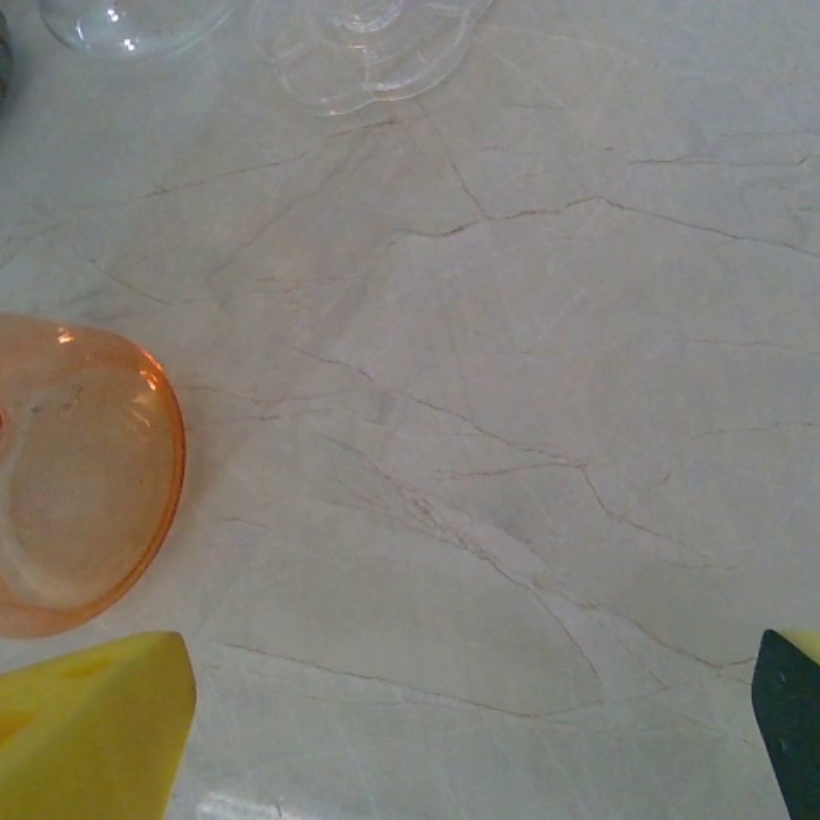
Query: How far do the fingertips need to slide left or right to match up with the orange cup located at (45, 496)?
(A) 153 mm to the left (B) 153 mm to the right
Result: A
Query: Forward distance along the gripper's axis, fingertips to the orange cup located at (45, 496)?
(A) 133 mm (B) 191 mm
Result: A
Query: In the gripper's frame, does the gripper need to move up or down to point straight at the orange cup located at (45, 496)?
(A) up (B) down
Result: B
